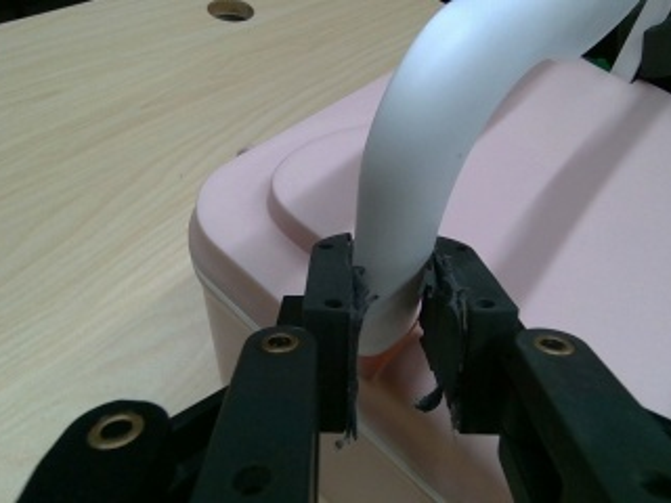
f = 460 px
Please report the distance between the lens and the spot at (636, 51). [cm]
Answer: Depth: 20 cm.
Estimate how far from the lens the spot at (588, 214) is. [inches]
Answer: Its depth is about 7 in.
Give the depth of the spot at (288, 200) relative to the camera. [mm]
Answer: Approximately 143 mm.
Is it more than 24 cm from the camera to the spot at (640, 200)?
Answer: No
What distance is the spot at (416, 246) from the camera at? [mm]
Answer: Depth: 90 mm.
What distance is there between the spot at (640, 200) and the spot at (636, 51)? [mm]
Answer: I get 77 mm.
